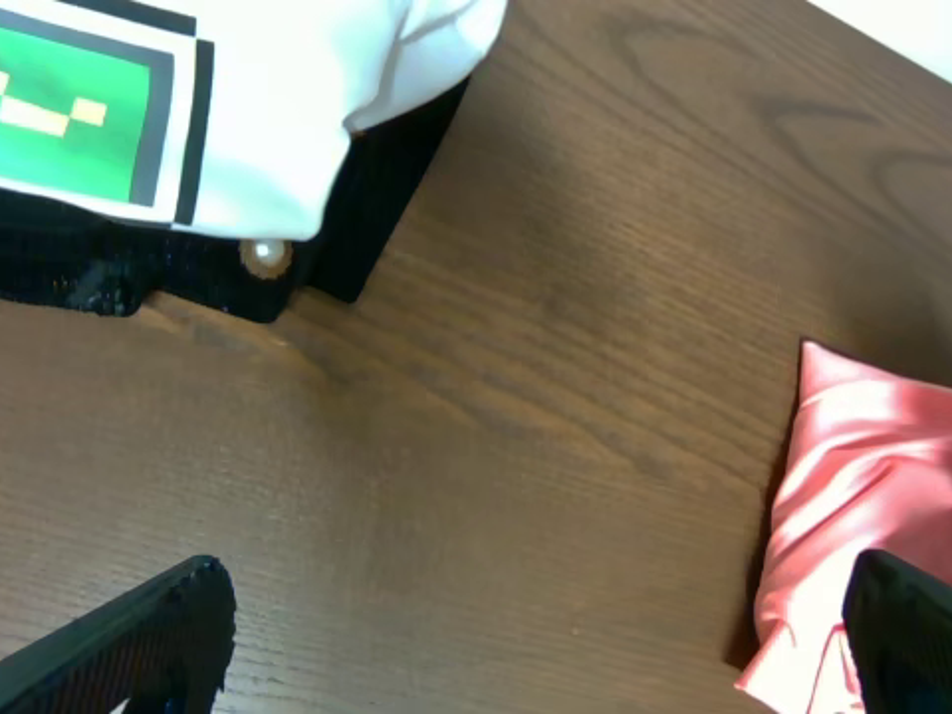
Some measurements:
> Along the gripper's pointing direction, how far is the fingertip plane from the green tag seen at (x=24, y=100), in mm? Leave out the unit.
142
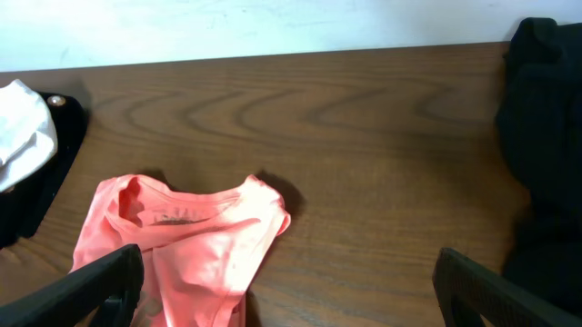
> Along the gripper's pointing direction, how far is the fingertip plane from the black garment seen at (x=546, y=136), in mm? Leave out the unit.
188
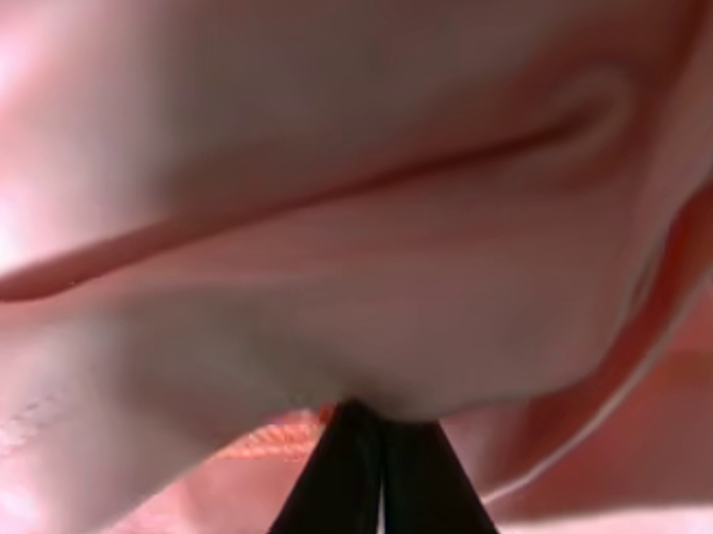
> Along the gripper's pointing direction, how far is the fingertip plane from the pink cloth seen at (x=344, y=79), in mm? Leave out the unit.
23
